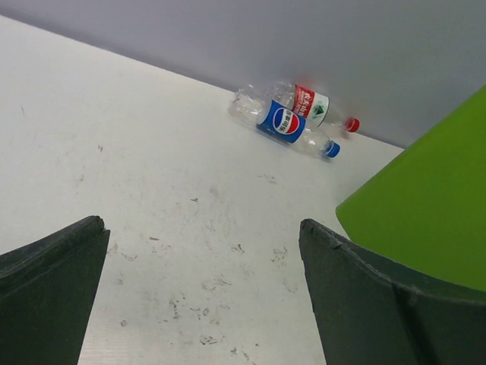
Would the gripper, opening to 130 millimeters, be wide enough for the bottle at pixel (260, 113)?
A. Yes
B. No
A
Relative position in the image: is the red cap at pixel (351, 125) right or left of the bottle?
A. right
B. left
A
